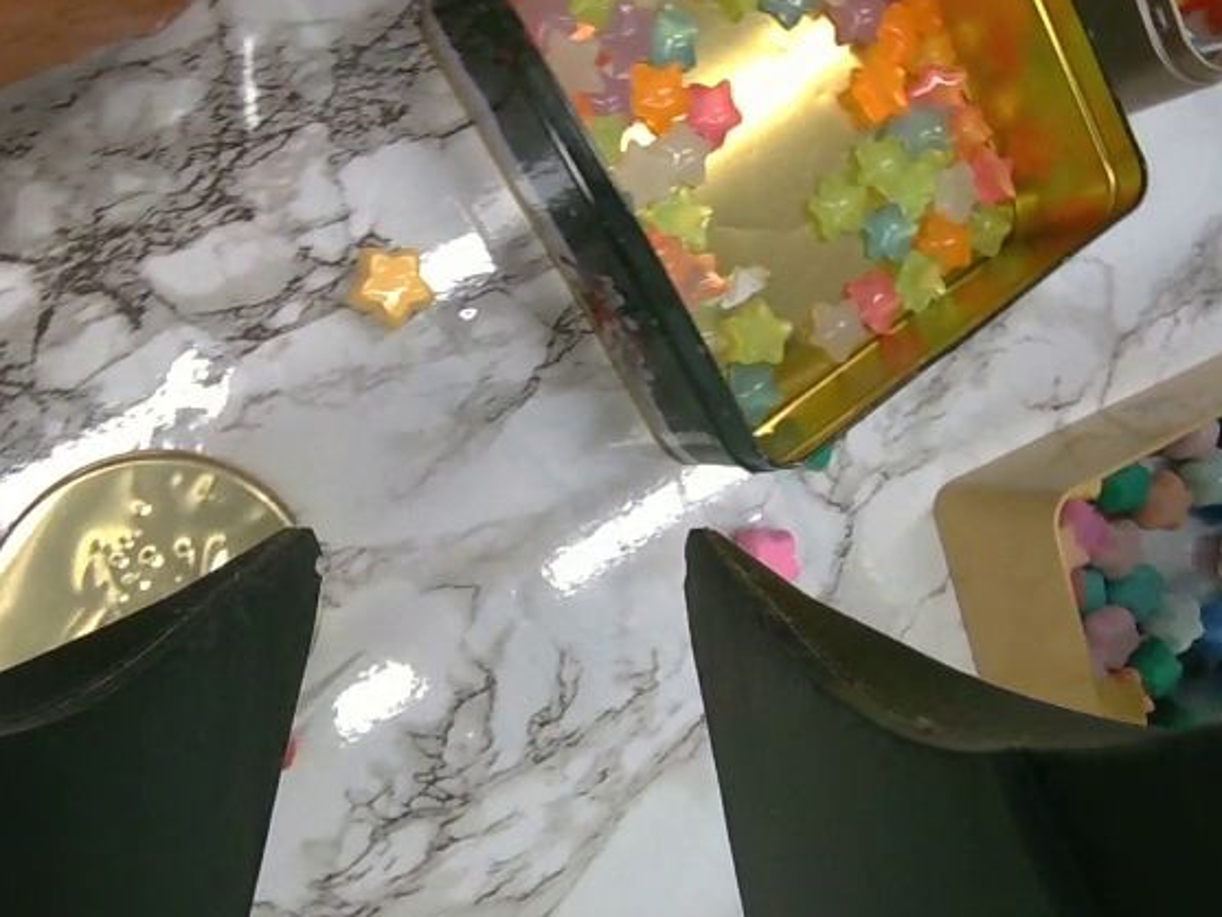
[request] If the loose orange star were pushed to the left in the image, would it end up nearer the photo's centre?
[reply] no
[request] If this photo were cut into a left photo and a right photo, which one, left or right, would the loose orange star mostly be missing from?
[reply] right
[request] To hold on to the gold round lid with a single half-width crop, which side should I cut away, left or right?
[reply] right
